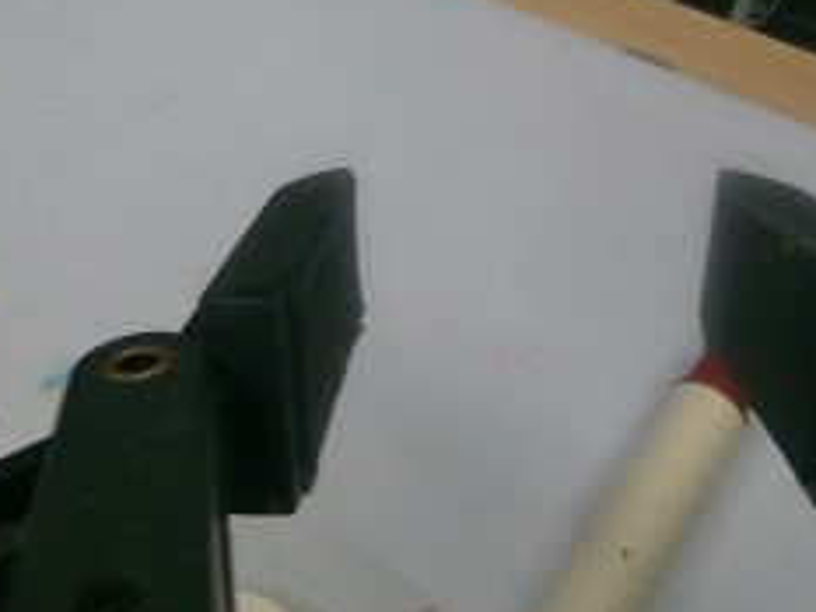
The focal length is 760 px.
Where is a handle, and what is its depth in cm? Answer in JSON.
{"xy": [639, 505], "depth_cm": 21.2}
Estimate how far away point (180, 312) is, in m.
0.25
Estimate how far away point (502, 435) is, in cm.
22.7
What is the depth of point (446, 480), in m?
0.22
